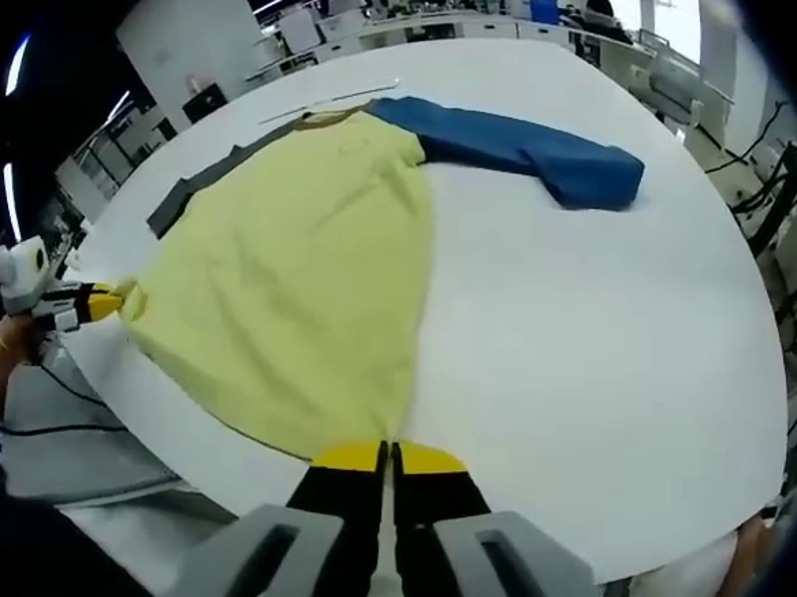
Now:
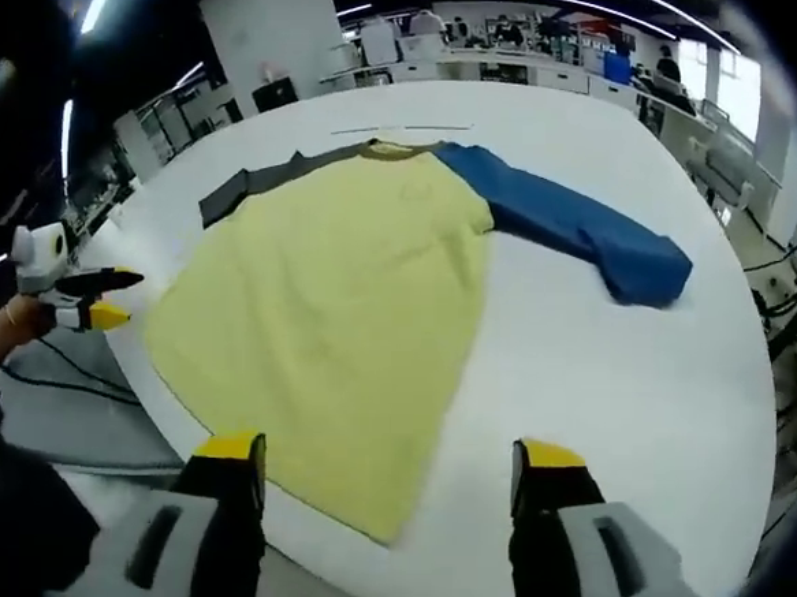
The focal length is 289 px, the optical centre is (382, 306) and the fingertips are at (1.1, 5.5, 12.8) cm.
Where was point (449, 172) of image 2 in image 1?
[381, 123]
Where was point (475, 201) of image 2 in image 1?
[405, 138]
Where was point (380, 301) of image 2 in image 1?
[330, 250]
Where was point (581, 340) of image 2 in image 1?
[537, 250]
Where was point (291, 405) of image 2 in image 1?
[265, 370]
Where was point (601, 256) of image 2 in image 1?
[542, 169]
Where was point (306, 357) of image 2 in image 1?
[272, 322]
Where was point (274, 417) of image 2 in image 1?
[254, 382]
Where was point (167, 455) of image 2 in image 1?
[157, 470]
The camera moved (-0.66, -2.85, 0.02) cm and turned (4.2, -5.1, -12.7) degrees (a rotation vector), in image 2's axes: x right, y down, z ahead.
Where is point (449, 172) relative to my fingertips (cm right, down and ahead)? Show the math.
In image 1: (381, 123)
Lens distortion: too large to triangulate
Estimated depth ≈ 29.2 cm
Right of the camera ≈ 7.4 cm
Down from the camera ≈ -14.9 cm
Offset = (right, down, depth) - fingertips = (7.4, -14.9, 29.2) - (1.1, 5.5, 12.8) = (6.3, -20.4, 16.4) cm
Would the fingertips close on that exact spot? no
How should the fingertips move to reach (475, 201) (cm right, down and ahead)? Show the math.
In image 1: (405, 138)
Lens distortion: too large to triangulate
Estimated depth ≈ 23.9 cm
Right of the camera ≈ 8.3 cm
Down from the camera ≈ -9.4 cm
Offset = (right, down, depth) - fingertips = (8.3, -9.4, 23.9) - (1.1, 5.5, 12.8) = (7.2, -14.9, 11.1) cm
Would the fingertips close on that exact spot? no
